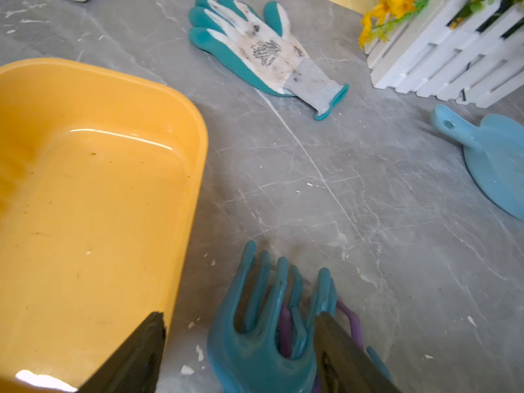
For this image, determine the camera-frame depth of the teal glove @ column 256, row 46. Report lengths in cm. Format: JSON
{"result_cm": 28.5}
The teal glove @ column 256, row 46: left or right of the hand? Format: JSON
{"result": "right"}
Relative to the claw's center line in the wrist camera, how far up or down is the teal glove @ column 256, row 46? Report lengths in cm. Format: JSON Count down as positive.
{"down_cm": -12.2}
